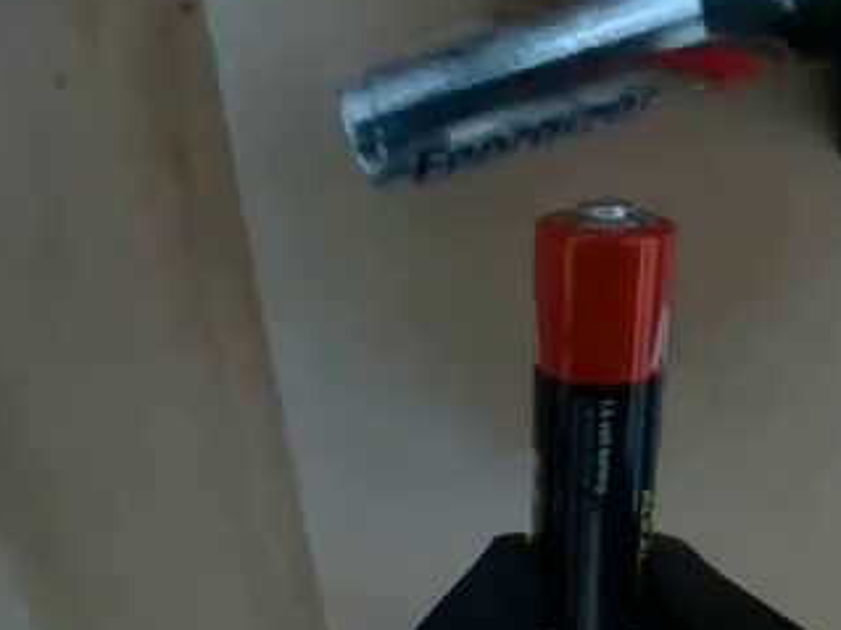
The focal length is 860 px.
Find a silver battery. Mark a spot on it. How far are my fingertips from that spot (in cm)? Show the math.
Where the fingertips would meet: at (583, 568), depth ≈ 10.9 cm
Silver battery: at (549, 77), depth ≈ 8.7 cm
Forward = object depth - fingertip depth = 8.7 - 10.9 = -2.2 cm
Right of the fingertips ≈ -0.6 cm
Down from the fingertips ≈ -5.3 cm
Straight-line distance = √(forward² + right² + down²) = √((-2.2)² + (-0.6)² + (-5.3)²) = 5.8 cm
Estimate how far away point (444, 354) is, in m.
0.11
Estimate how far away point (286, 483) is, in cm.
12.2
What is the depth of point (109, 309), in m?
0.11
